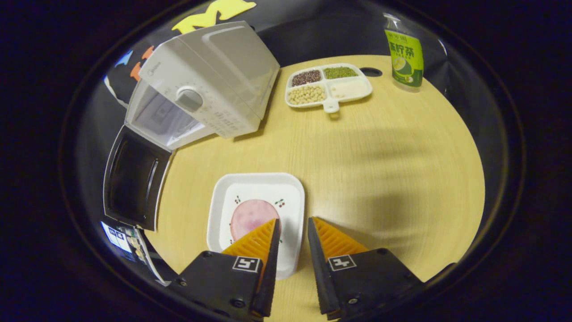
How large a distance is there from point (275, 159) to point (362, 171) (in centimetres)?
12.0

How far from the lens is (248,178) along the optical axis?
0.620 ft

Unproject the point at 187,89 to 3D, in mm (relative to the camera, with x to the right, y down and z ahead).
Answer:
(-125, -107, 121)

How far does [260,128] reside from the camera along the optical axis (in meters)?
0.249

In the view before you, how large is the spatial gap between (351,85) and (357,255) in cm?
26.0

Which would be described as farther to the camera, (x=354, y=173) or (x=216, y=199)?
(x=216, y=199)

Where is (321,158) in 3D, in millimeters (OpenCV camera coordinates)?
(42, -10, 178)

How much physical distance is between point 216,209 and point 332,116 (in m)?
0.237

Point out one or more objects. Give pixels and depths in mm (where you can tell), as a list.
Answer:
- green bottle (404,49)
- open door (132,179)
- microwave (210,75): 121 mm
- white square plate (250,192): 189 mm

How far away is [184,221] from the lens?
0.786ft

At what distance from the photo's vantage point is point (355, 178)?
14.9 centimetres

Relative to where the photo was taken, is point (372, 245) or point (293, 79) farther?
point (293, 79)

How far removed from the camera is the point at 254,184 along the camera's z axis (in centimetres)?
19.2

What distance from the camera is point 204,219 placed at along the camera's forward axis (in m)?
0.214

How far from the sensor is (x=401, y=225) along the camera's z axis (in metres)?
0.103

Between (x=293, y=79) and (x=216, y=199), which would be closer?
(x=216, y=199)

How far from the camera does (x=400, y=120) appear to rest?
0.148m

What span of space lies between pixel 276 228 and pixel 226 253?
0.056 meters
